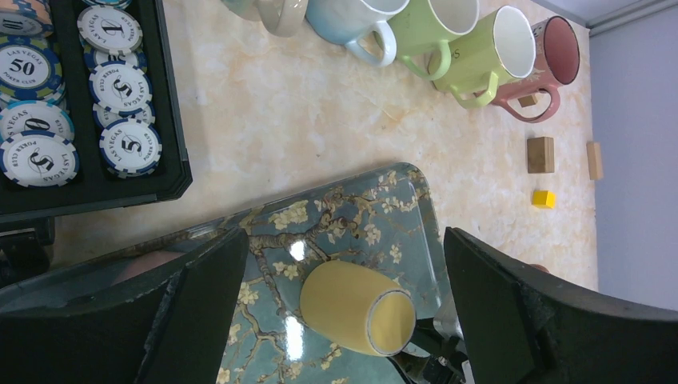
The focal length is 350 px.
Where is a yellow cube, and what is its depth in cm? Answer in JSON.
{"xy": [544, 196], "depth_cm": 58.4}
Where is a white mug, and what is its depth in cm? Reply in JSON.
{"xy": [342, 19], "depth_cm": 34.6}
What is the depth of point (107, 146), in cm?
24.3
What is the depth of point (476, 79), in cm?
41.4
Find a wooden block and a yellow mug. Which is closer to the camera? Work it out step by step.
Wooden block: at (540, 144), depth ≈ 57.9 cm
Yellow mug: at (356, 307), depth ≈ 29.3 cm
Compare the depths: 29.3 < 57.9
Closer to the camera: yellow mug
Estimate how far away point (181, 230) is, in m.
0.303
